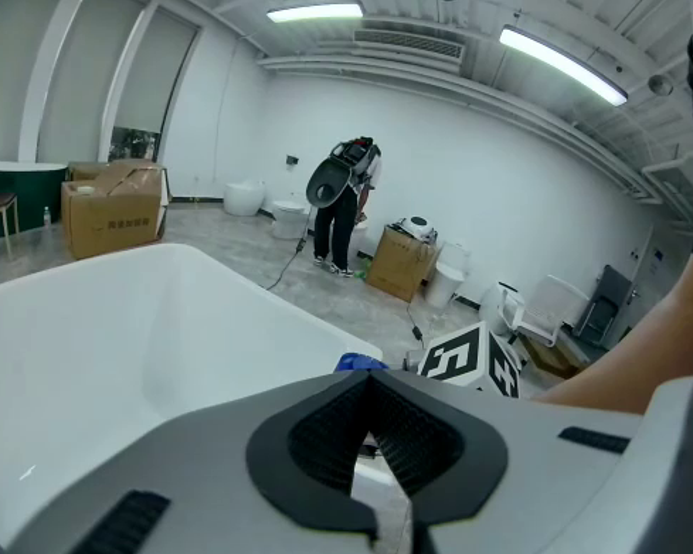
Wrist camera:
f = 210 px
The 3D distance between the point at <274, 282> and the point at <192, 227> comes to 1.43m.
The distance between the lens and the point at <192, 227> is 2.23m.
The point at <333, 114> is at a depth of 2.70m.
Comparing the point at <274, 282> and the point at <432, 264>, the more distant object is the point at <432, 264>.
